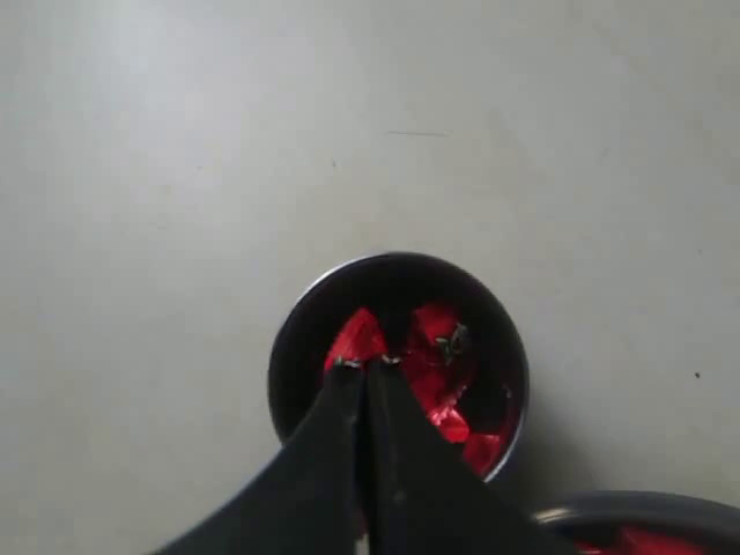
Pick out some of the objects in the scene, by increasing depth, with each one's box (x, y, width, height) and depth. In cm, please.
1. black round bowl: [268, 252, 260, 229], 16.4 cm
2. black round bowl: [534, 491, 206, 64], 17.4 cm

